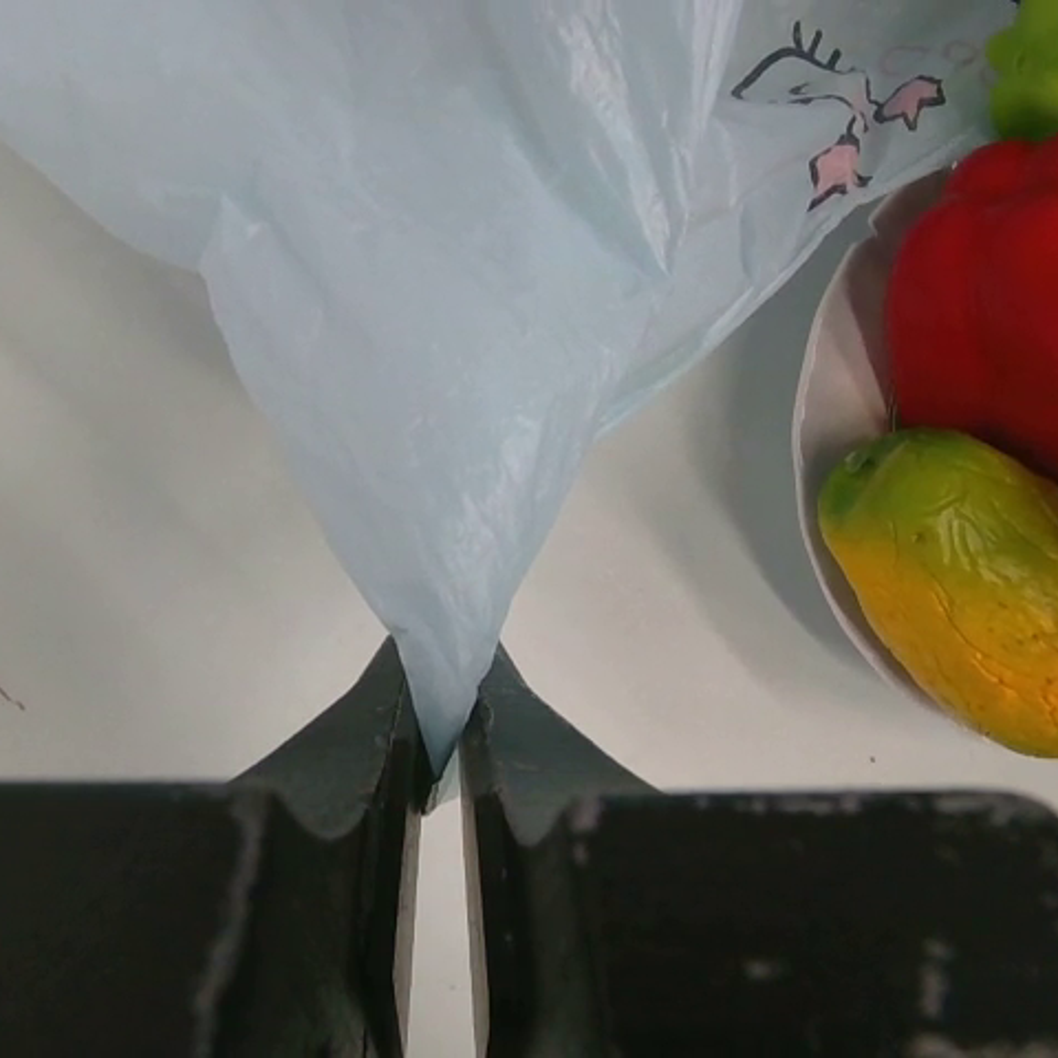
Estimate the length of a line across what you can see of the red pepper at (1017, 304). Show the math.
Real span ≈ 7.9 cm
Edge pixels: (1017, 142), (1017, 457)
Span in pixels = 457 - 142 = 315 px
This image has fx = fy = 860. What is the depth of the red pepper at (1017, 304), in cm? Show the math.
Distance from the camera = focal length · real span / span in pixels = 860 · 7.9 / 315 = 21.6 cm
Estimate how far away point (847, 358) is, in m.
0.251
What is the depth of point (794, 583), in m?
0.295
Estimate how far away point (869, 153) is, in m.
0.246
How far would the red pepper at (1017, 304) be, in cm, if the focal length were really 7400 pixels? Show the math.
Distance from the camera = focal length · real span / span in pixels = 7400 · 7.9 / 315 = 185.6 cm
